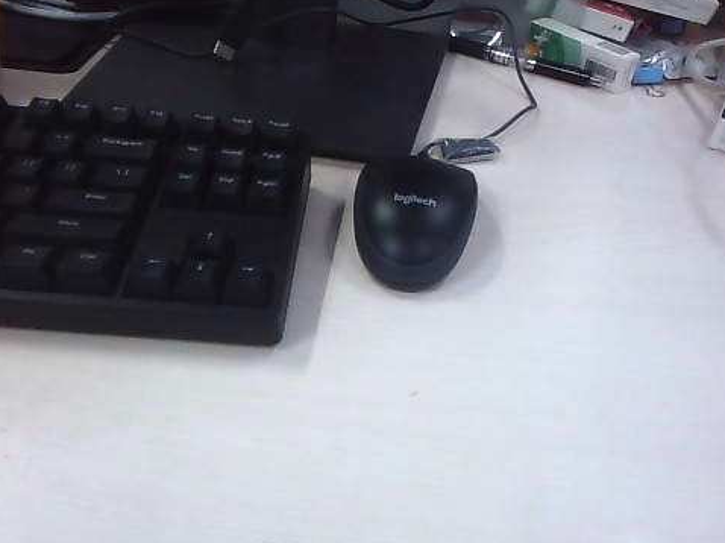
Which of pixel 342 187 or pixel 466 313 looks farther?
pixel 342 187

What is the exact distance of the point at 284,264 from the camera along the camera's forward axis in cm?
29.2

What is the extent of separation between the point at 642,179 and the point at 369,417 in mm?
260

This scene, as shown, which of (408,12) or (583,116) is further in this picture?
(408,12)

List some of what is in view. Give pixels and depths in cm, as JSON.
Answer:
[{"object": "black keyboard", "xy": [62, 207], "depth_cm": 28.8}]

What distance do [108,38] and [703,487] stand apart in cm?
49.0

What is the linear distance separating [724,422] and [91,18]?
50.8 centimetres

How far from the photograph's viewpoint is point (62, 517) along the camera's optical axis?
219 mm

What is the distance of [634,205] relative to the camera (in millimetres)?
402

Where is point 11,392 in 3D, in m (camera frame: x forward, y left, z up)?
(0.257, 0.132, -0.045)

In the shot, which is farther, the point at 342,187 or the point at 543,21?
the point at 543,21

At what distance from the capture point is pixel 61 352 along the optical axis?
0.274 m

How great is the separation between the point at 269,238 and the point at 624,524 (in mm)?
177

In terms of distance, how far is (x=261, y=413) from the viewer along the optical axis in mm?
260

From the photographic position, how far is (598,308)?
32.6 cm

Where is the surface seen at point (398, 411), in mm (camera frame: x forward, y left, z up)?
(266, -14, -54)

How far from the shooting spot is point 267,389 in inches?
10.58

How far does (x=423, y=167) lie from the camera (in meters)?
0.354
